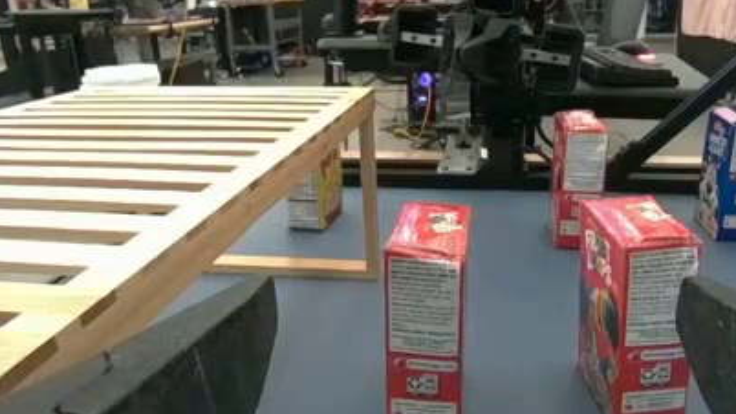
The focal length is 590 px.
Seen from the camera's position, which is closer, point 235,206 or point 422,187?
point 235,206

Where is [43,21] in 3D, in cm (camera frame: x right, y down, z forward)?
(-199.7, -115.1, 383.3)

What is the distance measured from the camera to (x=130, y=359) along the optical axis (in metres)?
0.075

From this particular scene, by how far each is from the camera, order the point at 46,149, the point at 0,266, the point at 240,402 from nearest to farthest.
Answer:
the point at 240,402 < the point at 0,266 < the point at 46,149

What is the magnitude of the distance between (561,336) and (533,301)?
0.055 m

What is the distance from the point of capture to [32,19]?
3.772m

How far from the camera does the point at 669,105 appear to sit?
102.6 cm

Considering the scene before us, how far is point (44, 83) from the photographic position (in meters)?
4.360

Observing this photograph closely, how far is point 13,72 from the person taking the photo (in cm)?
500.1

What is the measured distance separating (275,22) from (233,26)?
426 millimetres

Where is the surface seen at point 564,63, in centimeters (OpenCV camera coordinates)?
(18.5, -13.5, 54.0)

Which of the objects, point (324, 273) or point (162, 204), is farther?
point (324, 273)

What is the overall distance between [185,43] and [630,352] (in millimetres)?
5280

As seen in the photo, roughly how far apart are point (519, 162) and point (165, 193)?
55.9 cm

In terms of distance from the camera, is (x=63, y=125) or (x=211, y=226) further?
(x=63, y=125)

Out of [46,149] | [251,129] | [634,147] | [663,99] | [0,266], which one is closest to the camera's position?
[0,266]

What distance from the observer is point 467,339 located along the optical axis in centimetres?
43.4

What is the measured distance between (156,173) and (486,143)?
1.751 feet

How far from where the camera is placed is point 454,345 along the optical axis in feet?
1.013

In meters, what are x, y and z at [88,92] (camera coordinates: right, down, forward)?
(-0.224, -0.093, 0.500)

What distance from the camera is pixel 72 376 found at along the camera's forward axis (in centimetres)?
7.1

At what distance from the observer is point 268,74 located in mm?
5505

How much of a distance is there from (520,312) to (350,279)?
15.4 centimetres
